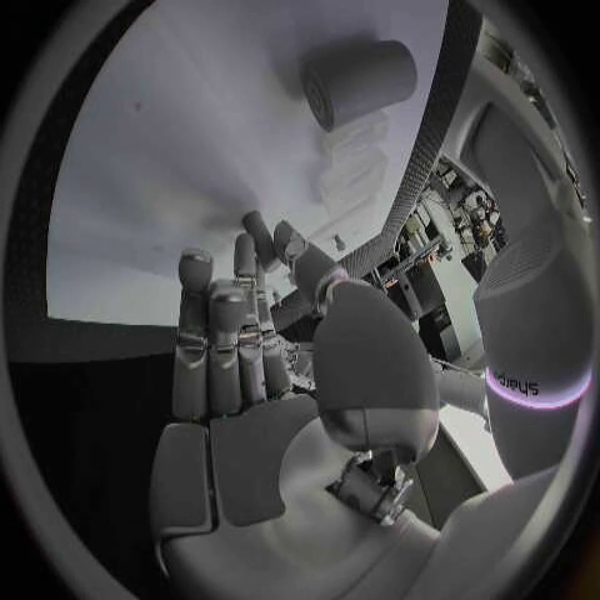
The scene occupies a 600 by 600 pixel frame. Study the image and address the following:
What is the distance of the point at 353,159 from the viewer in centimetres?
12.5

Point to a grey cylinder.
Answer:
(360,81)

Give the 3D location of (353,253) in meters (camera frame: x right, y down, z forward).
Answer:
(0.136, -0.088, 0.378)

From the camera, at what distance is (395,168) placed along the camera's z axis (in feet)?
0.535

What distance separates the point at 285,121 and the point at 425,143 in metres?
0.197

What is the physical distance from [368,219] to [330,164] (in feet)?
0.507

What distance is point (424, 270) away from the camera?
1170 millimetres

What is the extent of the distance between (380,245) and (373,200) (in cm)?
28.5

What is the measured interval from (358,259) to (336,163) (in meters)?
0.351

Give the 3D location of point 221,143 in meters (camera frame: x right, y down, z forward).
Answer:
(-0.041, -0.070, 0.073)

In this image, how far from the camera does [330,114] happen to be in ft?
0.199

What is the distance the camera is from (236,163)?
0.088 meters

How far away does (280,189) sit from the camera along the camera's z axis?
126mm

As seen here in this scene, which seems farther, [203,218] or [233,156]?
[203,218]

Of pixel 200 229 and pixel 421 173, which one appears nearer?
pixel 200 229

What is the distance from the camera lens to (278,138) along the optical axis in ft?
0.288

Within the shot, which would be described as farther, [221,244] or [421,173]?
[421,173]

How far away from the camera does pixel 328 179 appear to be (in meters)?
0.139
